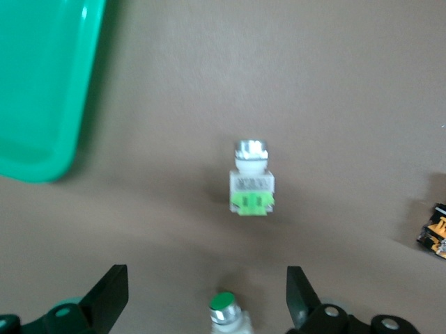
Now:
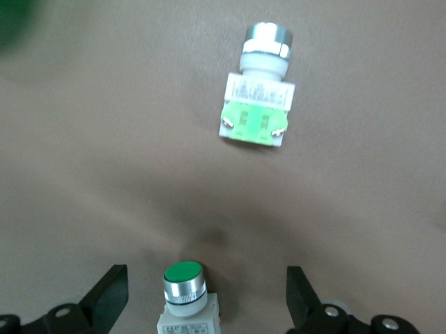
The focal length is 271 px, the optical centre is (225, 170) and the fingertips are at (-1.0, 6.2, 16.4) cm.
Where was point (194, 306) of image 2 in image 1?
[235, 324]
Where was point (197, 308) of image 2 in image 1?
[237, 324]
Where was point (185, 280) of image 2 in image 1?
[224, 307]
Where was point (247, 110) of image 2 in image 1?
[246, 196]
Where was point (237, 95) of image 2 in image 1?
[238, 188]
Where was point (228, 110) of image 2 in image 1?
[235, 198]
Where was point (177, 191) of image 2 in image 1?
[209, 247]
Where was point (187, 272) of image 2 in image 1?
[225, 301]
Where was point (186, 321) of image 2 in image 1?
out of view
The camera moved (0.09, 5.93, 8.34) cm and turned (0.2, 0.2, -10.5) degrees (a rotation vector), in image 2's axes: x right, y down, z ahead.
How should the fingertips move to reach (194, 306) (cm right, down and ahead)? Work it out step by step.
In image 1: (235, 324)
Lens distortion: small, but the shift is too small to rely on once the turn is undone
Depth: about 17.4 cm
Right of the camera: about -2.0 cm
Down from the camera: about 8.9 cm
From the fingertips = (right, down, depth) - fingertips = (-2.0, 8.9, 17.4) - (-1.0, 6.2, 16.4) = (-1.0, 2.7, 1.0) cm
Is that point where the fingertips would close? no
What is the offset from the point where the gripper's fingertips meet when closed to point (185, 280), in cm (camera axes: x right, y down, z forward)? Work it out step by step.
In image 1: (224, 307)
Lens distortion: small, but the shift is too small to rely on once the turn is undone
Depth: about 17.1 cm
Right of the camera = (x - centre x) * depth / focal length = (185 - 225) * 17.1 / 271 = -2.5 cm
Down from the camera = (y - centre y) * depth / focal length = (280 - 170) * 17.1 / 271 = 6.9 cm
From the fingertips = (right, down, depth) - fingertips = (-2.5, 6.9, 17.1) - (-1.0, 6.2, 16.4) = (-1.5, 0.7, 0.7) cm
Is that point where the fingertips would close? maybe
